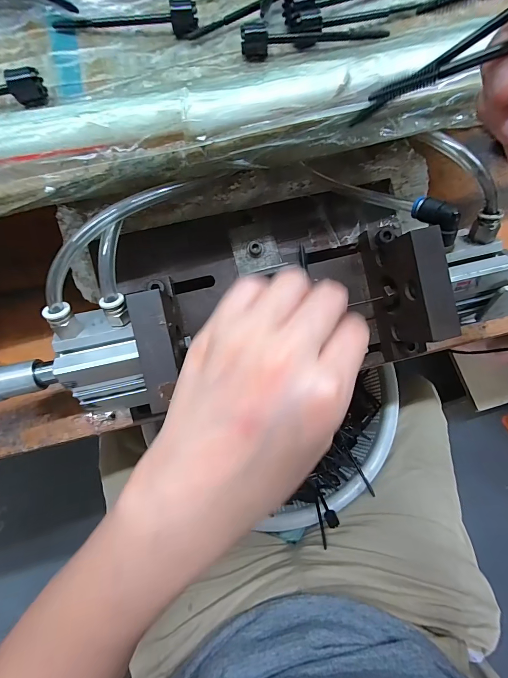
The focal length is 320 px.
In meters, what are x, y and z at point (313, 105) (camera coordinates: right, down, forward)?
(0.032, -0.128, 0.177)

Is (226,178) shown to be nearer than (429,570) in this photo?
Yes

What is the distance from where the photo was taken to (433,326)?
0.655 feet

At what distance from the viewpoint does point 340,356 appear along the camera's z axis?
133 mm

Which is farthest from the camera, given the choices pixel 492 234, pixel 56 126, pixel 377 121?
pixel 492 234

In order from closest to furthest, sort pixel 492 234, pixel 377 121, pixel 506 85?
pixel 506 85, pixel 377 121, pixel 492 234

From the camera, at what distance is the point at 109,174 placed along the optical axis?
17.5 centimetres

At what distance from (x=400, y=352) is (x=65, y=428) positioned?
0.920 ft

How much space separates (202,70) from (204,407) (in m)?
0.198

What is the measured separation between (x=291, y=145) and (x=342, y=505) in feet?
1.328

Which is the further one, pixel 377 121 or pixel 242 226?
pixel 242 226

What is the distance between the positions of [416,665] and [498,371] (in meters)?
0.793

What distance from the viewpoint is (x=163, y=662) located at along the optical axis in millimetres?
320

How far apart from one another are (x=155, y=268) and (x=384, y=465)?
0.378 m

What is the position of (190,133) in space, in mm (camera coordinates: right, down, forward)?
(-34, -109, 172)

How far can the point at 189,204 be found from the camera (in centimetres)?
27.0

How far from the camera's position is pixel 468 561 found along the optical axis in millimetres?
372

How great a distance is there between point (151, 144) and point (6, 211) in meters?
0.087

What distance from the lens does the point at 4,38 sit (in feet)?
0.655

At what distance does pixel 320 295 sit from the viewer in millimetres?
144

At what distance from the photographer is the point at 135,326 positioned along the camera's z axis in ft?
0.610

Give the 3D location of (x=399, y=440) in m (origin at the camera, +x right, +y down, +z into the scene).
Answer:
(0.205, 0.143, 0.454)

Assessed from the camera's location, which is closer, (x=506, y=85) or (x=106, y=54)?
(x=506, y=85)
